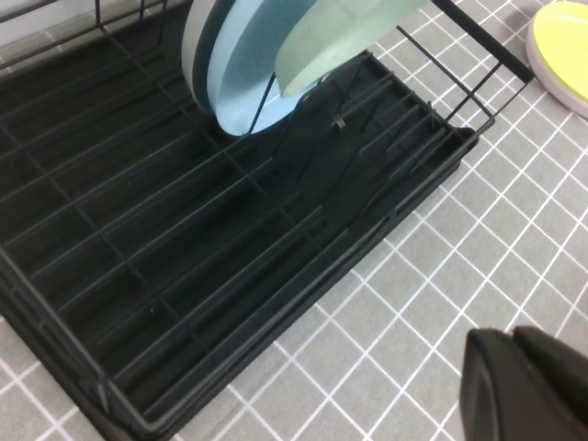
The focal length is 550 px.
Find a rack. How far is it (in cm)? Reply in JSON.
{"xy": [168, 243], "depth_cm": 43.6}
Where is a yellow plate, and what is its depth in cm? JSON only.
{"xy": [560, 28], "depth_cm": 73.5}
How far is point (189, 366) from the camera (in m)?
0.396
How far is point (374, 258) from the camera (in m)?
0.501
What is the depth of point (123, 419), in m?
0.347
